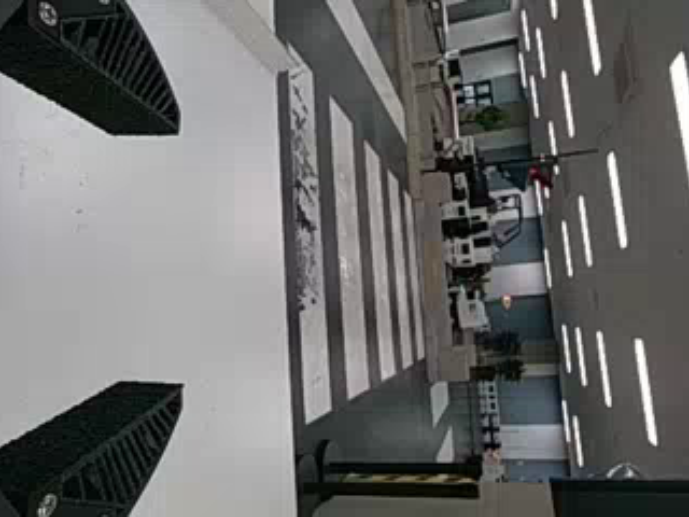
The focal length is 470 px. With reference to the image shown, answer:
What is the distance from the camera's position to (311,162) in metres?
3.051

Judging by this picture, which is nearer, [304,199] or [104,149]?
[104,149]

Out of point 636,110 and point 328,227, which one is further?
point 636,110

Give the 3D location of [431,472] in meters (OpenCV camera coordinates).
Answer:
(0.482, 1.183, 2.565)

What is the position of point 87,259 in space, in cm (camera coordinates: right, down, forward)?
(-21.6, 0.1, 39.5)

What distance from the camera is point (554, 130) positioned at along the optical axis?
33.472ft

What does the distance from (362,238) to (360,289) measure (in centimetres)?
50.3

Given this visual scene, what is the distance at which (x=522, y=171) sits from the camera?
644.3 cm

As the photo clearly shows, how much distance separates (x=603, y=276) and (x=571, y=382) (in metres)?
5.294

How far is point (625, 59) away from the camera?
5147mm

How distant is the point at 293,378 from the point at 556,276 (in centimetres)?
1154.6

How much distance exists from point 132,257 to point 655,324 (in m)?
5.924

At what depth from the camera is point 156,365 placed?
0.457 m

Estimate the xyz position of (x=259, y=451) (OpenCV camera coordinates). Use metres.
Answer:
(-0.112, 0.254, 0.617)

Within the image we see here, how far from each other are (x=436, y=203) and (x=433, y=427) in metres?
3.542

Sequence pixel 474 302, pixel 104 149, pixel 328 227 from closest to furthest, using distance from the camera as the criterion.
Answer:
pixel 104 149, pixel 328 227, pixel 474 302

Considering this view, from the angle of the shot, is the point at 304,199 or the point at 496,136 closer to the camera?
the point at 304,199

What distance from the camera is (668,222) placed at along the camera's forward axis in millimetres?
4401

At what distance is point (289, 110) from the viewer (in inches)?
109.77

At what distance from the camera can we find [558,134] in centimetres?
975.0

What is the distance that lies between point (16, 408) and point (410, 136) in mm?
6957

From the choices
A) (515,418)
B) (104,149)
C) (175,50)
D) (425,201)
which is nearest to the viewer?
(104,149)

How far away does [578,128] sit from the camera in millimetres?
7936
